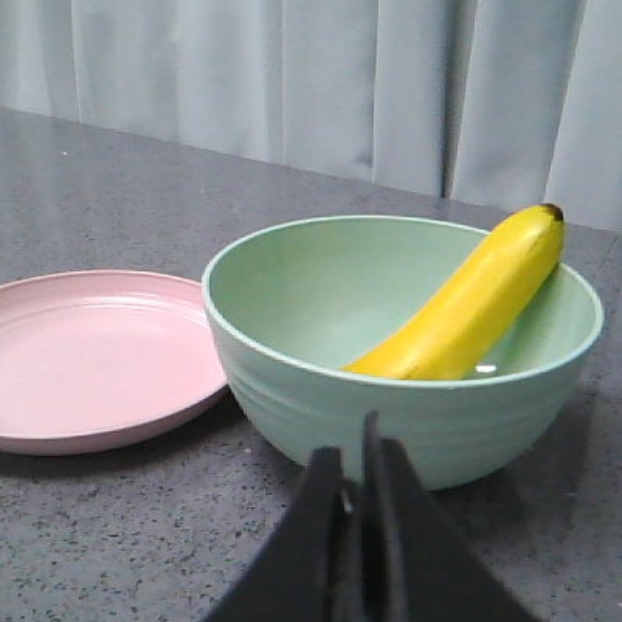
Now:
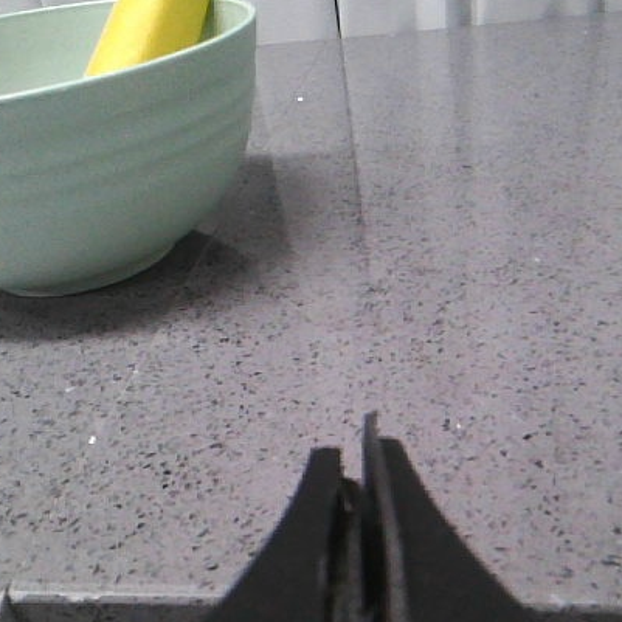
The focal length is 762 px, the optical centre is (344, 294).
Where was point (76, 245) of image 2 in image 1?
hidden
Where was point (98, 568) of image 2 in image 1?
out of view
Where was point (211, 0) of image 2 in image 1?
[556, 267]
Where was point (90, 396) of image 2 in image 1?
hidden
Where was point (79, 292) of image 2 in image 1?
hidden
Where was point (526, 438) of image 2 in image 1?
out of view
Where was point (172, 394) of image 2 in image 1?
out of view
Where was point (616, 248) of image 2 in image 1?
out of view
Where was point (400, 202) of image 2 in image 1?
out of view
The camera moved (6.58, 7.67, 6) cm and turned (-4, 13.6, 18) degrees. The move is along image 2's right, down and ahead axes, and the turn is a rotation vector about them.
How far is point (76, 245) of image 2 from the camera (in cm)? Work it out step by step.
Match in image 1: hidden, so can't triangulate
Depth: about 28.5 cm
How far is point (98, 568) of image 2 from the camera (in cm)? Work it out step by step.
Match in image 1: out of view, so can't triangulate
Depth: about 19.8 cm
